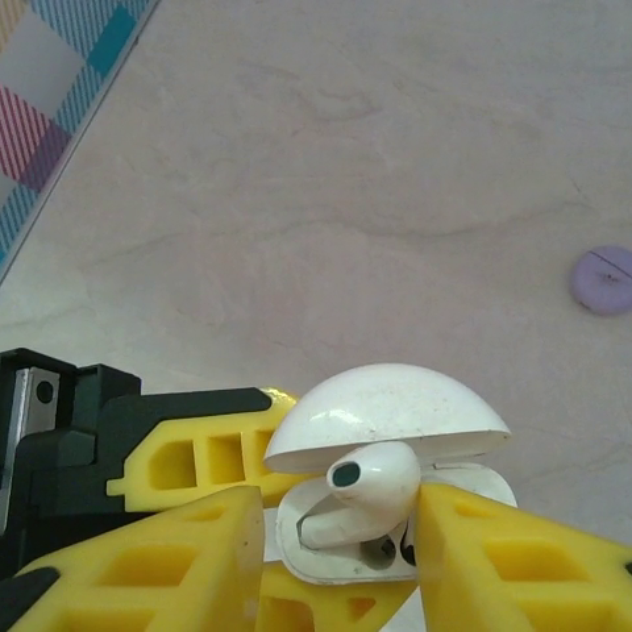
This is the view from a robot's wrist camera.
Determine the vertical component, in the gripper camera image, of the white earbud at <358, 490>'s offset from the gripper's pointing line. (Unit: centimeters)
up 0.8
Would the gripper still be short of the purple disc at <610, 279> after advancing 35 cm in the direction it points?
No
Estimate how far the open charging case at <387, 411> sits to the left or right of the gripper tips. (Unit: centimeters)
right 0.9
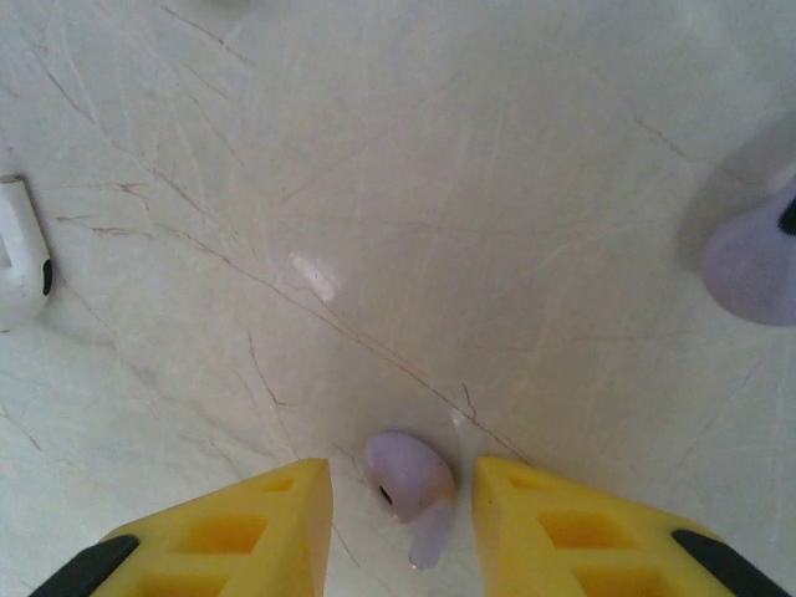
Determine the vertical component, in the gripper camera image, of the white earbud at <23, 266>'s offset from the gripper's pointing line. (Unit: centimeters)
up 3.6
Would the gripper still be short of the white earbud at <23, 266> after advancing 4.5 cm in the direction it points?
No
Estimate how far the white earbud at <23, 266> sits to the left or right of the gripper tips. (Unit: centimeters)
left 7.5
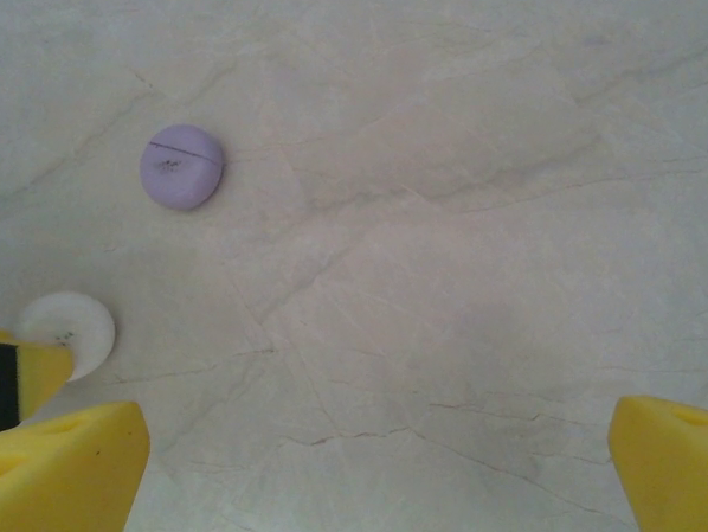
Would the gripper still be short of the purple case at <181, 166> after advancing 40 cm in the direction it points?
No
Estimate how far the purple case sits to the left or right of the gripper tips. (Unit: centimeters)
left 10.8
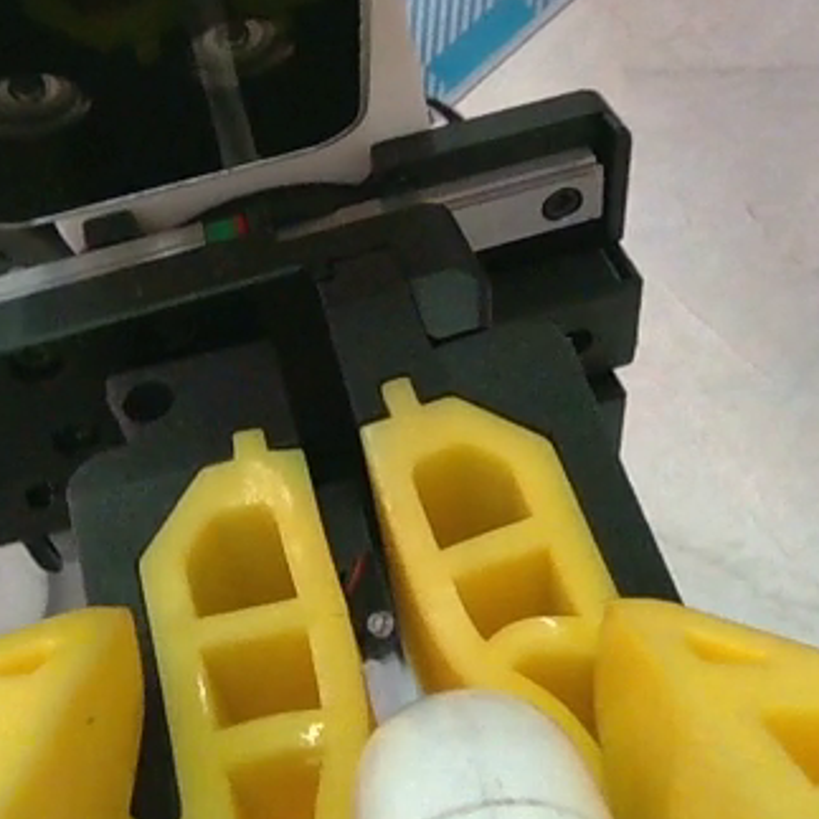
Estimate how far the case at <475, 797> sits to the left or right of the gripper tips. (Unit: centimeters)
right 0.8
